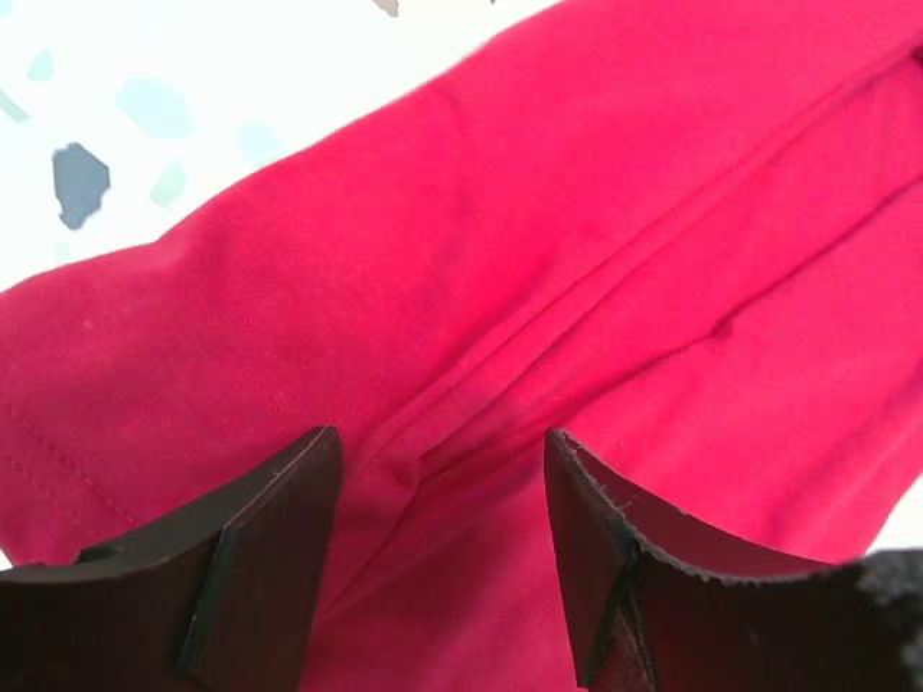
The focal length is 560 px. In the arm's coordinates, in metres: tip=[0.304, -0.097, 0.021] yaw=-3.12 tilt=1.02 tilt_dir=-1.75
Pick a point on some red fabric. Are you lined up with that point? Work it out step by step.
Red fabric: pixel (636, 231)
Going straight down, the gripper lands at: (435, 443)
Error right in the picture ~ 0.066 m
Error up in the picture ~ 0.069 m
Picture right, in the arm's axes = (cos(yaw), sin(yaw)) = (cos(-3.12), sin(-3.12)) = (-1.000, -0.022)
Picture up, in the arm's axes = (-sin(yaw), cos(yaw)) = (0.022, -1.000)
Move = error right * picture right + error up * picture up = 0.066 * (-1.000, -0.022) + 0.069 * (0.022, -1.000) = (-0.064, -0.070) m
New position = tip + move = (0.304, -0.097) + (-0.064, -0.070) = (0.240, -0.167) m
Distance to move = sqrt((-0.064)**2 + (-0.070)**2) = 0.095 m
Lined up (within 0.02 m)? 0.095 >= 0.02, so no
